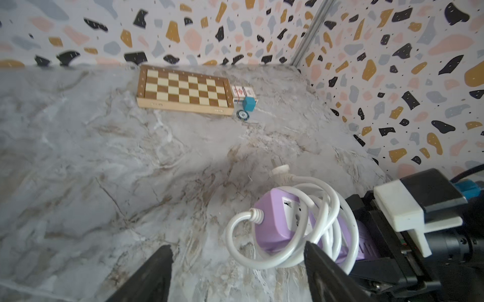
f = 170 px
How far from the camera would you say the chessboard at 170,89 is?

The camera sees the chessboard at 170,89 at a depth of 0.430 m.

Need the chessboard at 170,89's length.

The actual length of the chessboard at 170,89 is close to 0.236 m.

